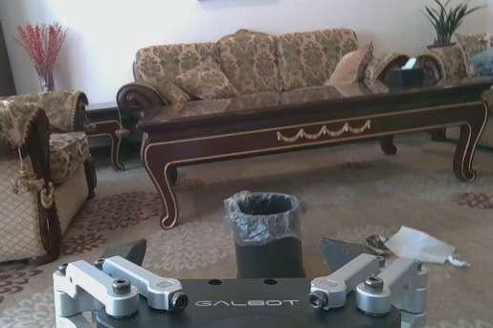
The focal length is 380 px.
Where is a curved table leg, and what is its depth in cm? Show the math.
Location: (472, 130)
Edge pixels: (462, 179), (476, 107)
Apparent size = √((476 − 462)² + (179 − 107)²) = 73 px
Actual size ≈ 36.6 cm
Distance = focal length × actual size ÷ apparent size = 380 × 36.6 ÷ 73 = 190.5 cm
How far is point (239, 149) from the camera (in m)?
1.67
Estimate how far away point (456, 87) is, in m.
1.75
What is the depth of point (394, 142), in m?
2.82
